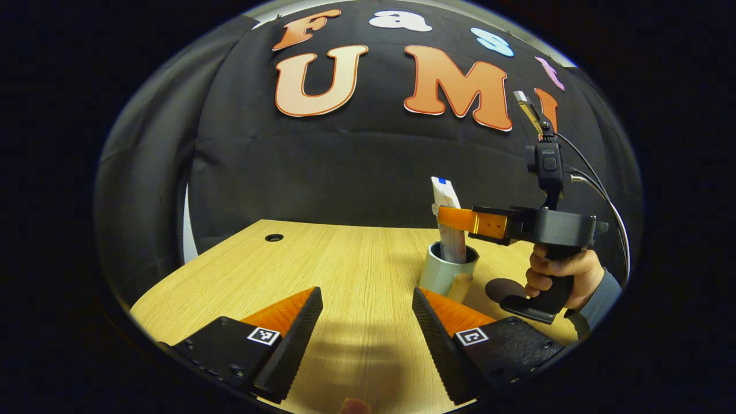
Find the depth of the spot at pixel (360,215). Give it in centimeters.
Answer:
60.2 centimetres.
Checking: how far is the spot at pixel (452,195) from my camera right now (centimeters)?
Answer:
24.4 centimetres.
Estimate the camera's range to the spot at pixel (223,154). Give it in centimeters.
Answer:
47.4 centimetres.
Give me the depth of the spot at pixel (392,270). Give it in centimeters.
Answer:
38.0 centimetres.
